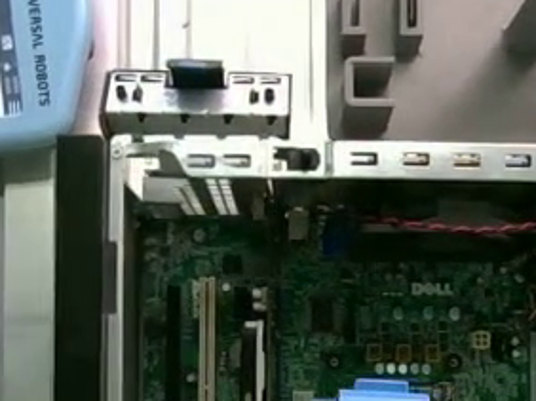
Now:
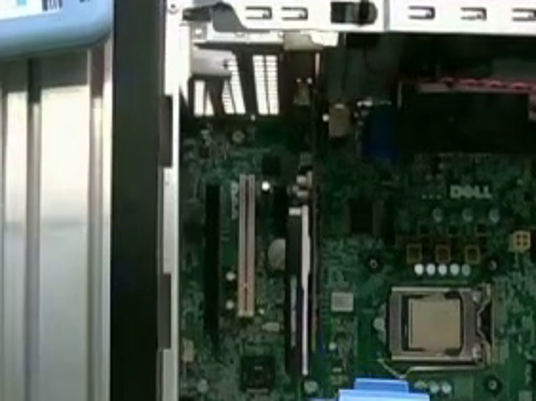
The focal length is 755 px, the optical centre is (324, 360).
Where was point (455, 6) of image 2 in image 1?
[397, 151]
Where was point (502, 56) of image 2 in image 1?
[447, 197]
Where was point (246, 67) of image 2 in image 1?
[199, 185]
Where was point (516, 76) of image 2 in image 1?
[461, 216]
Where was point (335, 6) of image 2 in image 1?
[278, 152]
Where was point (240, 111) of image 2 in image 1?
[200, 213]
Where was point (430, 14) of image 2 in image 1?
[372, 159]
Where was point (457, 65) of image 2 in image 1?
[403, 203]
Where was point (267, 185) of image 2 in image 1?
[227, 285]
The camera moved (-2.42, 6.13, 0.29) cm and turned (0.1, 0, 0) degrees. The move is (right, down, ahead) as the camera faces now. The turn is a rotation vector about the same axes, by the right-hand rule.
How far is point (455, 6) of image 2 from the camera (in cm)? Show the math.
Match in image 1: (397, 151)
Lens distortion: small
Without the rotation = (397, 151) rotated by (-0.1, 0, 0) degrees = (397, 152)
Disparity in y = 152 − 6 = 146 px
Pixels from centre = 152 − 360 = -208 px
Depth = (focal length × move down − pixels from centre × move ahead) / disparity = (755 × 6.13 − (-208) × 0.29) / 146 = (4628.15 − (-60.32)) / 146 = 4688.47 / 146 = 32.1 cm
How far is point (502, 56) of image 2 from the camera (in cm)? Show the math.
Match in image 1: (447, 197)
Lens distortion: small
Without the rotation = (447, 197) rotated by (-0.1, 0, 0) degrees = (447, 198)
Disparity in y = 198 − 56 = 142 px
Pixels from centre = 198 − 360 = -162 px
Depth = (focal length × move down − pixels from centre × move ahead) / disparity = (755 × 6.13 − (-162) × 0.29) / 142 = (4628.15 − (-46.98)) / 142 = 4675.13 / 142 = 32.9 cm
